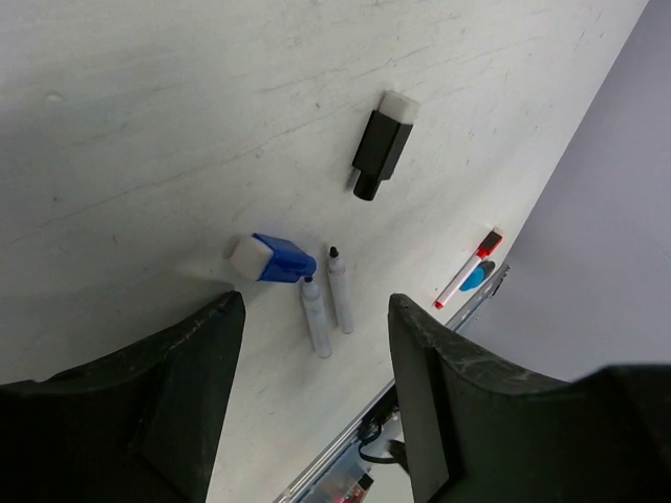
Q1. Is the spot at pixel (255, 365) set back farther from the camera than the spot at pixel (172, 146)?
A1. Yes

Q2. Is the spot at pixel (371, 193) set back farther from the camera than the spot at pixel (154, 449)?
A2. Yes

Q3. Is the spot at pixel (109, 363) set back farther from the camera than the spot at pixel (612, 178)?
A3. No

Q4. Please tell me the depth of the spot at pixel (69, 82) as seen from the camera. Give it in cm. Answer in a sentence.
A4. The depth is 7.4 cm.

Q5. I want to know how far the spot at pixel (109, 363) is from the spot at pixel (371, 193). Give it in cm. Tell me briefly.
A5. ~11.1 cm

